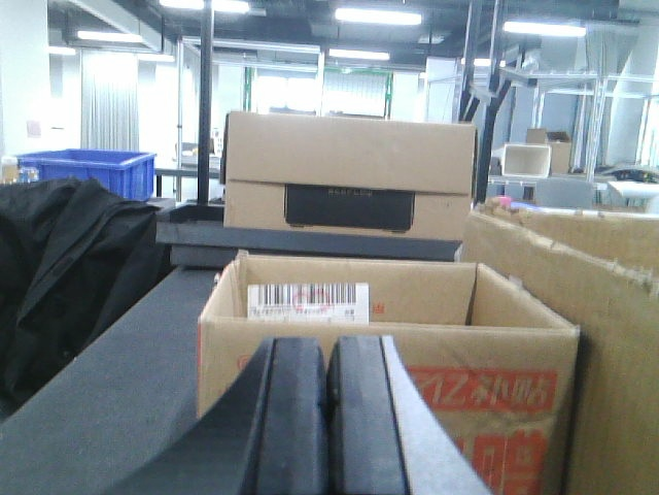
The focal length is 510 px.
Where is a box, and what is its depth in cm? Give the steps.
Position in the image: (303, 172)
Edge pixels: (225, 168), (471, 183)
Apparent size = √((471 - 225)² + (183 - 168)²) = 246 px
Real size ≈ 45.7 cm
Distance from the camera = focal length · real size / apparent size = 510 · 45.7 / 246 = 94.7 cm
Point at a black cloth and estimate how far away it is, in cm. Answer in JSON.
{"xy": [80, 255], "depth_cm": 95.7}
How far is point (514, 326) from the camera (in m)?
0.34
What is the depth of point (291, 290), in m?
0.39
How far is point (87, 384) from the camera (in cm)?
50.1
